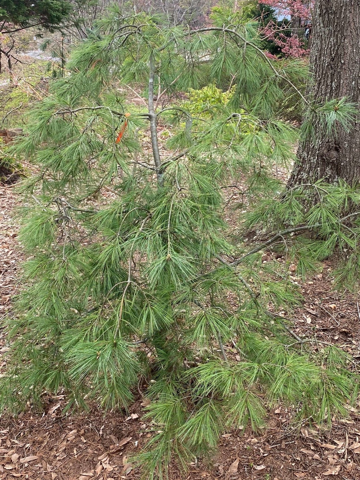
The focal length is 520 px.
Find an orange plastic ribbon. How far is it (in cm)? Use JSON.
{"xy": [123, 128], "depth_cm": 181.0}
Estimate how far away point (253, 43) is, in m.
1.99
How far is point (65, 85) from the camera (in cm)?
211.9
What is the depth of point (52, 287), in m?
1.76
